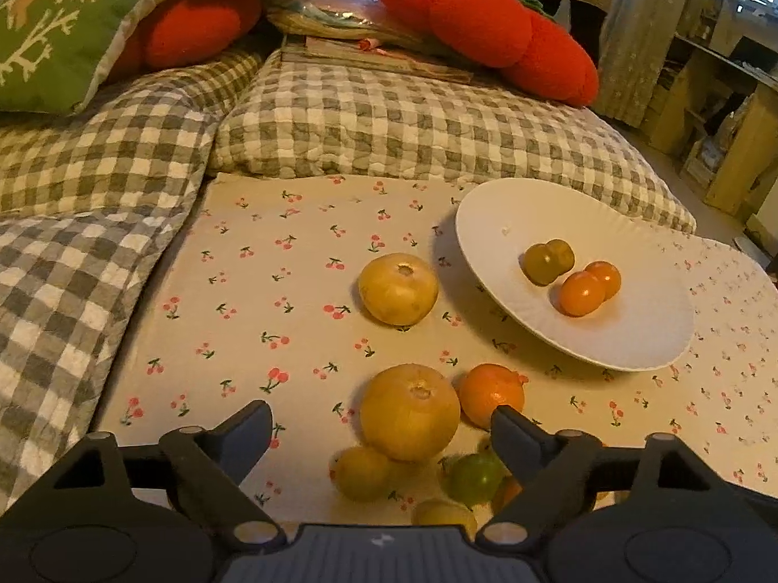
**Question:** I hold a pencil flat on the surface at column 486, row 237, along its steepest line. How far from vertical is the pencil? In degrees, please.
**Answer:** 62 degrees

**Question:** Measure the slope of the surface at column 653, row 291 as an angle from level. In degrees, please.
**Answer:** 32 degrees

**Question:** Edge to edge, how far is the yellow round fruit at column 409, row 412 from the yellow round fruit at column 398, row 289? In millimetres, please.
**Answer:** 52 mm

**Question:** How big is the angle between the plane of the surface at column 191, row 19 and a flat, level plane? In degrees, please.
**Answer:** 65 degrees

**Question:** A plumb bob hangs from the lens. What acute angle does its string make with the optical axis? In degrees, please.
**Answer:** 45 degrees

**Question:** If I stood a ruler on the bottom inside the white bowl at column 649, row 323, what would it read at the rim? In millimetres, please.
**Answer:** 34 mm

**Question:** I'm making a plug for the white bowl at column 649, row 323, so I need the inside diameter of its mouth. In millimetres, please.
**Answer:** 196 mm

